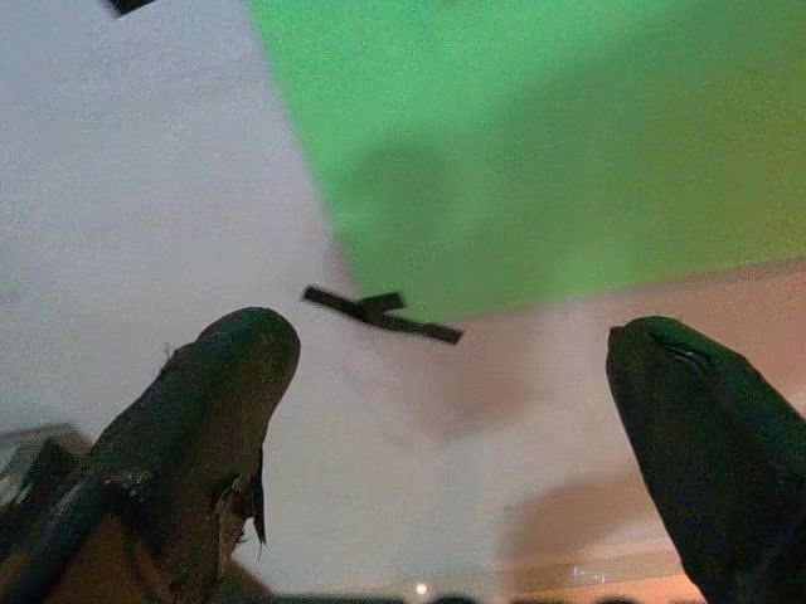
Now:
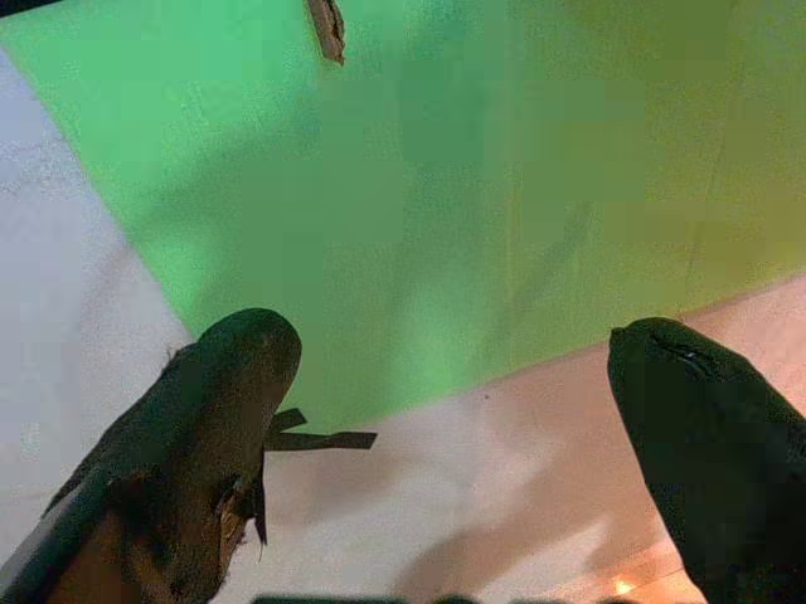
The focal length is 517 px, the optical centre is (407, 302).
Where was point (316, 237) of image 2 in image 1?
[433, 150]
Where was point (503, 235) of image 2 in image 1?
[591, 168]
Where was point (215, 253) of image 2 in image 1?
[356, 155]
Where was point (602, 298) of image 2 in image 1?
[686, 244]
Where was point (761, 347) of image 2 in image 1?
out of view
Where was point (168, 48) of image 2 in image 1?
out of view
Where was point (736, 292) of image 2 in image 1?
out of view
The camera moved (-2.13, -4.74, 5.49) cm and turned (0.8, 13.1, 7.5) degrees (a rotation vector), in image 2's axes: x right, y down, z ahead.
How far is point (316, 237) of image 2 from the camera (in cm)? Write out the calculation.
Same point in image 1: (433, 150)
Lens distortion: small
With the camera's turn undone = (433, 150) rotated by (-0.8, -13.1, -7.5) degrees = (294, 161)
Disparity in y = 161 - 237 = -76 px
Pixels from centre = 161 - 302 = -141 px
Depth = (focal length * move down - pixels from centre * move ahead) / disparity = (517 * (-4.74) - (-141) * 5.49) / (-76) = (-2450.58 - (-774.09)) / (-76) = -1676.49 / (-76) = 22.1 cm
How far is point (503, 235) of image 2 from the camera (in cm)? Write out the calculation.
Same point in image 1: (591, 168)
Lens distortion: small
With the camera's turn undone = (591, 168) rotated by (-0.8, -13.1, -7.5) degrees = (448, 168)
Disparity in y = 168 - 235 = -67 px
Pixels from centre = 168 - 302 = -134 px
Depth = (focal length * move down - pixels from centre * move ahead) / disparity = (517 * (-4.74) - (-134) * 5.49) / (-67) = (-2450.58 - (-735.66)) / (-67) = -1714.92 / (-67) = 25.6 cm
